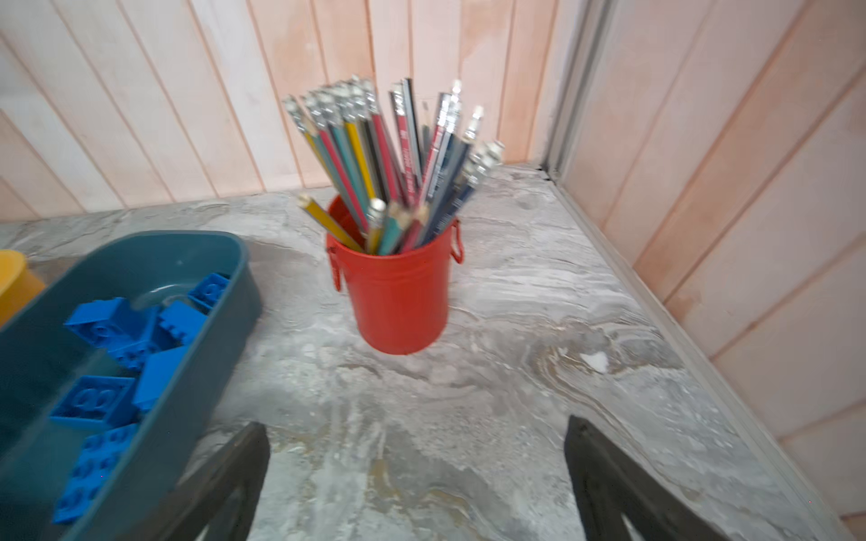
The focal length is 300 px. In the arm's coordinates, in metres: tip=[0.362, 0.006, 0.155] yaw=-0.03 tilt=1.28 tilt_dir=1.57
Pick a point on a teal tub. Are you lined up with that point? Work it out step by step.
Teal tub: at (235, 289)
Spot straight below the gripper: (424, 523)
Offset right in the picture ≈ -0.148 m
Offset up in the picture ≈ 0.136 m
Picture right, in the arm's axes = (cos(yaw), sin(yaw)) = (cos(-0.03), sin(-0.03)) = (1.000, -0.030)
Picture up, in the arm's axes = (-sin(yaw), cos(yaw)) = (0.030, 1.000)
Move = offset right · picture right + offset up · picture up = -0.148 · (1.000, -0.030) + 0.136 · (0.030, 1.000) = (-0.144, 0.140) m
New position = tip + move = (0.362, 0.006) + (-0.144, 0.140) = (0.218, 0.146) m
Length of the move = √((-0.144)² + 0.140²) = 0.201 m
Lined up (within 0.02 m)? 0.201 ≥ 0.02, so no
